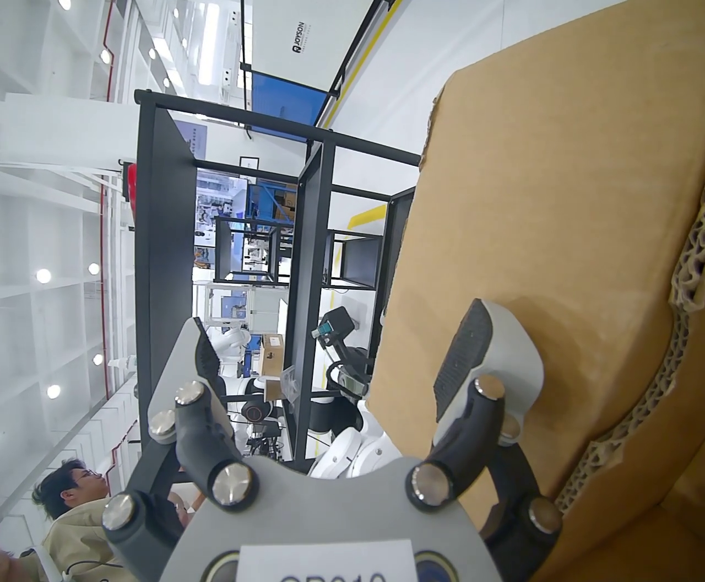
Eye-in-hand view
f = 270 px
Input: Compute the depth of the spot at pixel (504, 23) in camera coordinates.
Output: 96.1 cm
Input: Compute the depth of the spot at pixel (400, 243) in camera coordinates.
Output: 96.8 cm
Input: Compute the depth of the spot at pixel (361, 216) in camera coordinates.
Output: 233.0 cm
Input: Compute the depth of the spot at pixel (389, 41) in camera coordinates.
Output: 191.5 cm
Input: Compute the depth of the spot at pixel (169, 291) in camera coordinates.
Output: 60.1 cm
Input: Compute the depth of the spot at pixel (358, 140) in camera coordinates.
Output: 55.5 cm
